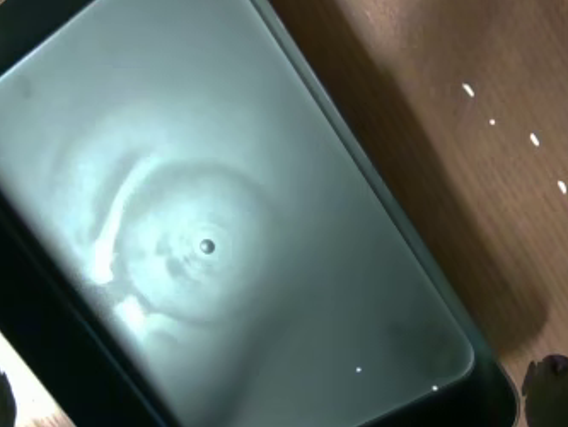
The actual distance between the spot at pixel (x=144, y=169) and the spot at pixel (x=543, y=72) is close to 18.5 centimeters.
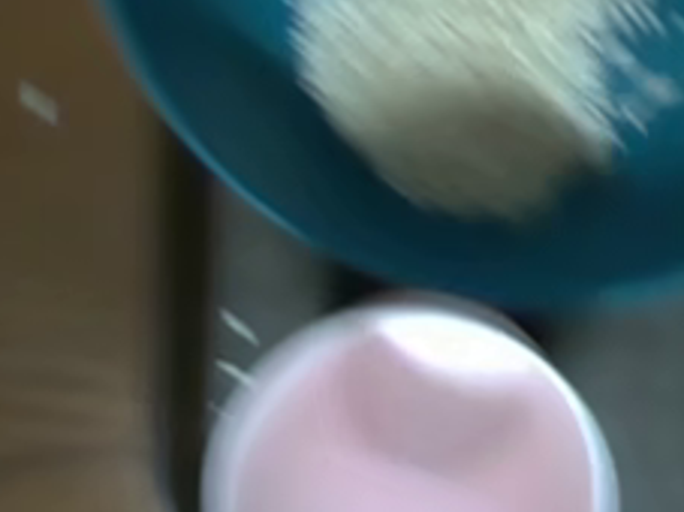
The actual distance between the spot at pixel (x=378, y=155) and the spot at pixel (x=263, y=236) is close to 4.1 centimeters.
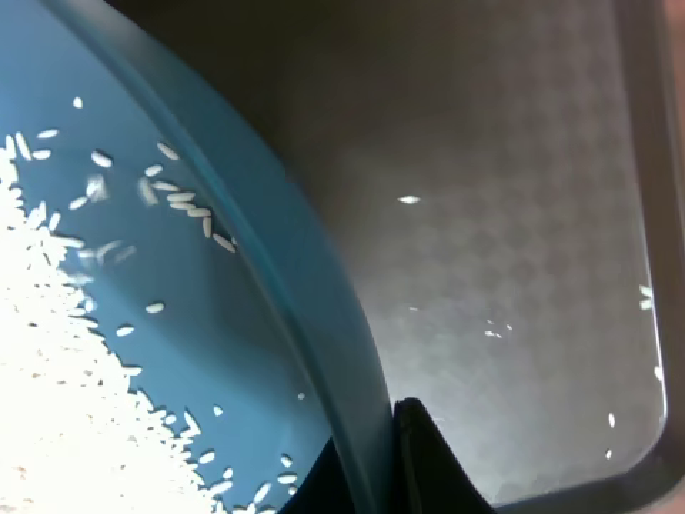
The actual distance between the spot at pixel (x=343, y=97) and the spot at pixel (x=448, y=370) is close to 14.2 centimeters.
